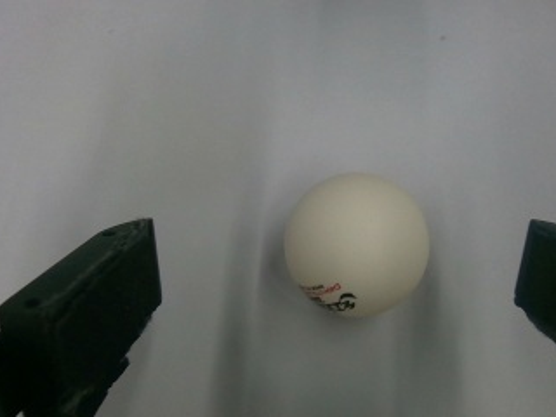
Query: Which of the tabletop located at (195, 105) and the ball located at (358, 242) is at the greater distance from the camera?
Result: tabletop
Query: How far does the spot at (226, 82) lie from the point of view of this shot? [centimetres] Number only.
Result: 15.1
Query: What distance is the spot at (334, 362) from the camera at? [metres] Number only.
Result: 0.119
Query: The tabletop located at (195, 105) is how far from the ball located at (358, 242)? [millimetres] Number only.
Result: 93
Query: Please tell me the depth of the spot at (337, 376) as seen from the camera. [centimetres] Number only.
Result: 11.7
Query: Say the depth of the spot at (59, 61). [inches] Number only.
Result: 6.5
